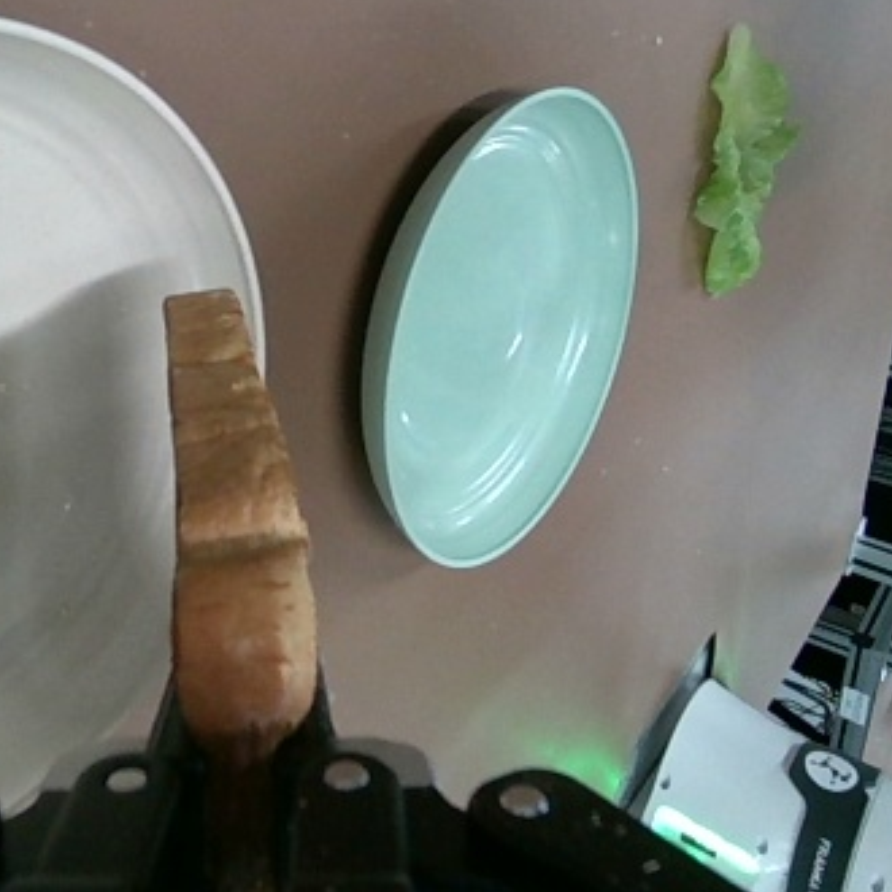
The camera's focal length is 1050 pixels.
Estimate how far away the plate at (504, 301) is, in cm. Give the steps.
Real span ~ 19.6 cm
Edges: (445, 562), (550, 90)
Span in the image = sqrt((550 - 445)**2 + (562 - 90)**2) = 484 px
Distance from the camera = focal length * real span / span in the image = 1050 * 19.6 / 484 = 42.5 cm
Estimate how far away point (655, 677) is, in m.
0.800
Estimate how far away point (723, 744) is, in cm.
82.9
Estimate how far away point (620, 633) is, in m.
0.704
